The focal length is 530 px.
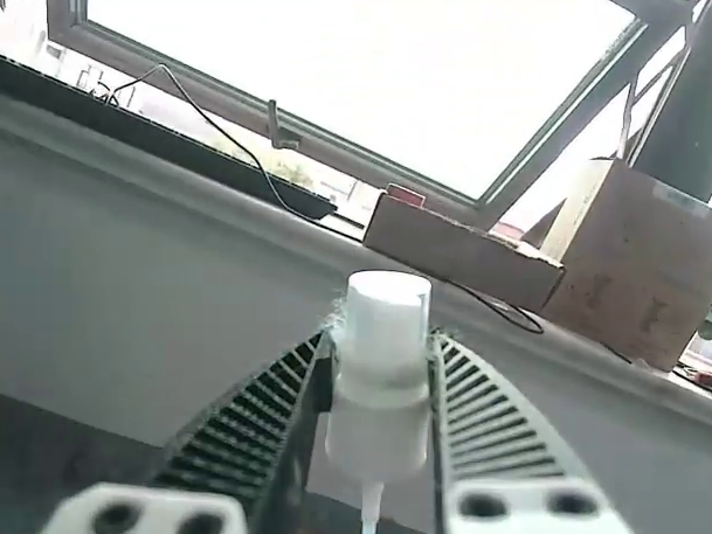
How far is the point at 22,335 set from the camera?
0.489 meters

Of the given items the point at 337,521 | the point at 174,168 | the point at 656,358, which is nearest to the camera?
the point at 174,168

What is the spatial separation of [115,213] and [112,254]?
0.038 meters

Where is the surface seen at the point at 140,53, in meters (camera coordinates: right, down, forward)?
(-0.349, -0.347, 0.857)

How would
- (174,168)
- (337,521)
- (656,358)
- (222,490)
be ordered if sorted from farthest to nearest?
(656,358) > (337,521) > (174,168) > (222,490)

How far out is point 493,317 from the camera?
514 mm

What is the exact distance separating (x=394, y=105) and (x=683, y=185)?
457mm

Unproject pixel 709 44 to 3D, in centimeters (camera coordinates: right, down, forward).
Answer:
(41.2, -25.9, 61.6)

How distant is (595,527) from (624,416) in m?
0.585

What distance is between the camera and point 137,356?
0.506 metres

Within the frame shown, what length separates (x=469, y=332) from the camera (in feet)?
1.758

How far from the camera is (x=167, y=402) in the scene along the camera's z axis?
1.696 ft

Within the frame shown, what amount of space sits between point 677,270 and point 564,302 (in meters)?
0.133

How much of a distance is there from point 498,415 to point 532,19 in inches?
29.12

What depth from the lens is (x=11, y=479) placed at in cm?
41.0

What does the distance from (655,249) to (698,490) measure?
0.281 metres

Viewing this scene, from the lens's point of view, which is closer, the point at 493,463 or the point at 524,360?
the point at 493,463

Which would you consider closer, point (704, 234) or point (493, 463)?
point (493, 463)

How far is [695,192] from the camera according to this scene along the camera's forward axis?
64.4cm

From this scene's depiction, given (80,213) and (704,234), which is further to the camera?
(704,234)

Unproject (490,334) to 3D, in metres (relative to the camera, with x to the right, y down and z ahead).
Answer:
(0.136, 0.069, 0.536)

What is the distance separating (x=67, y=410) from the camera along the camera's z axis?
19.85 inches

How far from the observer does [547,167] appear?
92.9 cm
